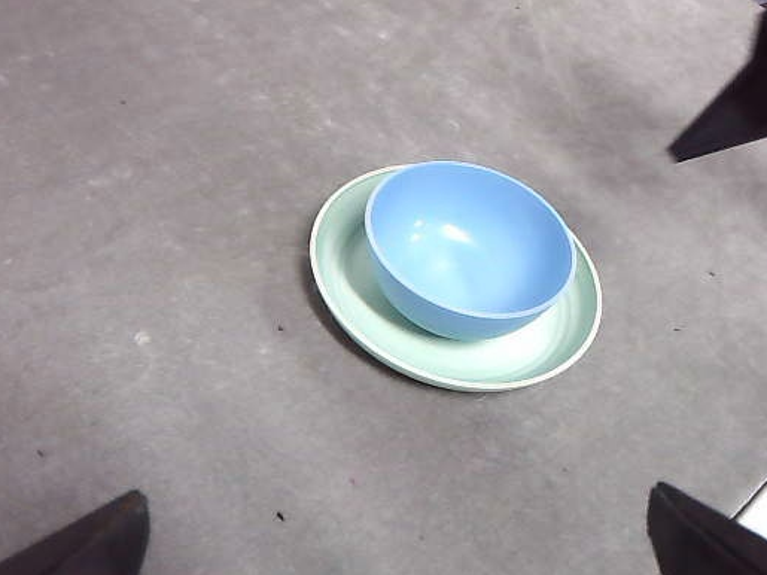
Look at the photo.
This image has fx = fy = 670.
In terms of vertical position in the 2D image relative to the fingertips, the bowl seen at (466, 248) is further up.
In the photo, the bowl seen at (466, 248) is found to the right of the gripper.
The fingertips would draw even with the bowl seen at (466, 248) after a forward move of 0.368 metres.
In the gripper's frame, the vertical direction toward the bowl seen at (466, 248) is down.
